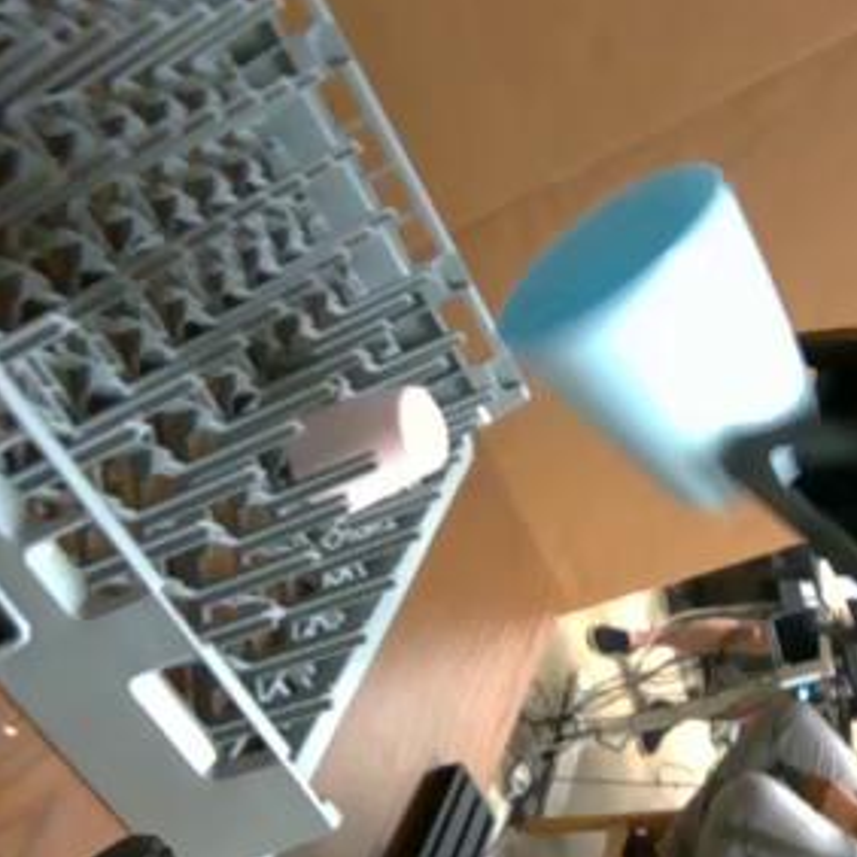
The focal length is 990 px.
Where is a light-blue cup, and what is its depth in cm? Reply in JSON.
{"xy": [645, 323], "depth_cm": 25.1}
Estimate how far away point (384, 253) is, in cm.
77.7
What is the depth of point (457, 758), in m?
0.763
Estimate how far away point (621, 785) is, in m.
2.970
